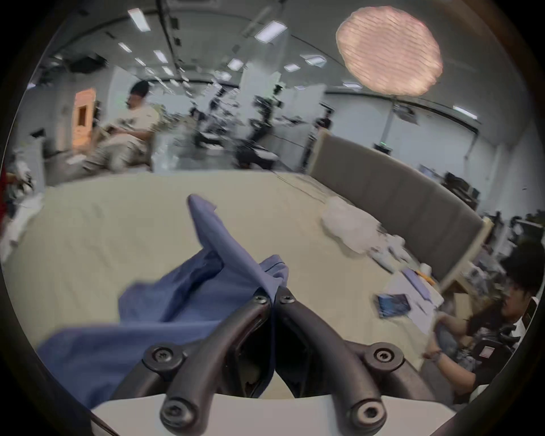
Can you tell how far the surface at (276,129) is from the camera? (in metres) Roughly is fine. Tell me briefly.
Relative to the camera, the surface at (276,129) sits at a depth of 3.5 m.
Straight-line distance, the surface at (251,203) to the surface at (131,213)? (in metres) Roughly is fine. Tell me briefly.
The Euclidean distance from the surface at (251,203) to the surface at (131,213) measures 0.4 m.
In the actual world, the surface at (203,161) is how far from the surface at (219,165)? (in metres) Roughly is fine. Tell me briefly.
Taking depth into account, the surface at (203,161) and the surface at (219,165) are 0.4 m apart.
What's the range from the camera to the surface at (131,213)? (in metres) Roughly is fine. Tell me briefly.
Looking through the camera, the surface at (131,213) is about 0.4 m away.
